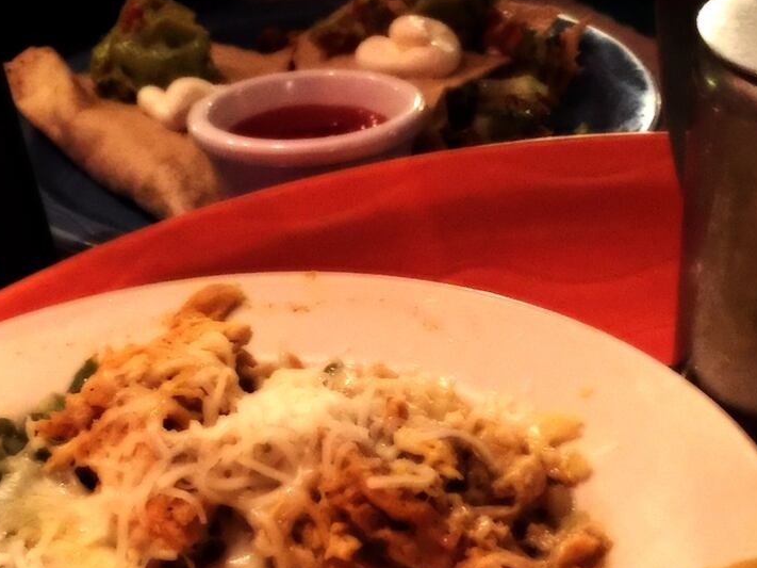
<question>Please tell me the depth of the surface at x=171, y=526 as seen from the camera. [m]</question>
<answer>Around 0.538 m.</answer>
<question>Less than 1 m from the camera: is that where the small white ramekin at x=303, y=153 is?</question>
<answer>yes</answer>
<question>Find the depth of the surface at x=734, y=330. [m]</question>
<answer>Somewhere near 0.531 m.</answer>
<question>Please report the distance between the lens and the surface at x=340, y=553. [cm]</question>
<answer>Its depth is about 53.2 cm.</answer>
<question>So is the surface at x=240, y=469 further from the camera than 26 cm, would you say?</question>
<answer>yes</answer>
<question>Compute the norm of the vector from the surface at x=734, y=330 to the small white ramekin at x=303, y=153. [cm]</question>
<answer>Around 20.2 cm, point to point.</answer>
